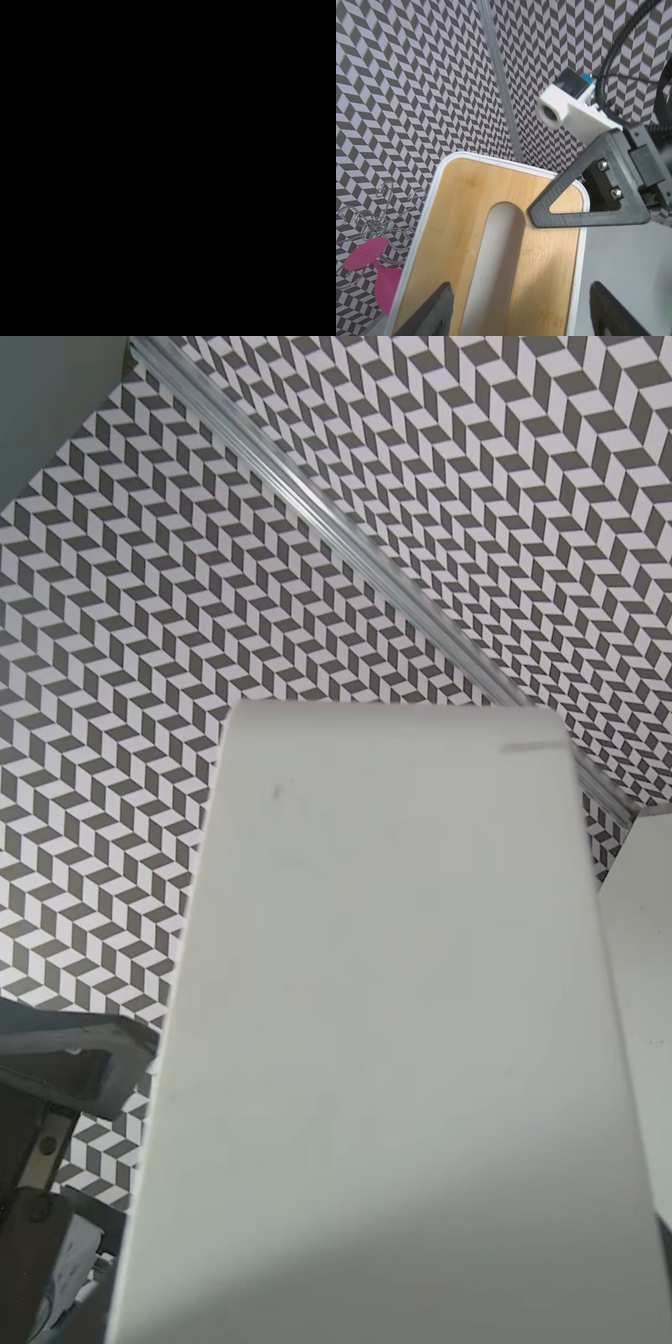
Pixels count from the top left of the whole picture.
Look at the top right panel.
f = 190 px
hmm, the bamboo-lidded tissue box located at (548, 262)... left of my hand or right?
right
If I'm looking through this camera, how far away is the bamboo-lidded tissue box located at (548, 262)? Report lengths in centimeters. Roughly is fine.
12
